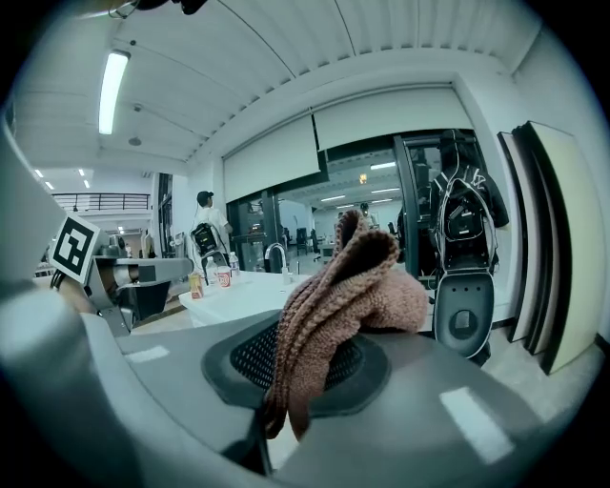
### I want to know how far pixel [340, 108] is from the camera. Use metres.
1.250 m

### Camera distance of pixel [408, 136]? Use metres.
1.041 m

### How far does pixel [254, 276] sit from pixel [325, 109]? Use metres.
1.939 m

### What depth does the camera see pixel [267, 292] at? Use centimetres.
76.9 cm

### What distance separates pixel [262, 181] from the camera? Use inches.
71.3 in

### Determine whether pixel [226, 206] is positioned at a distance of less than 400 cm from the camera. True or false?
True

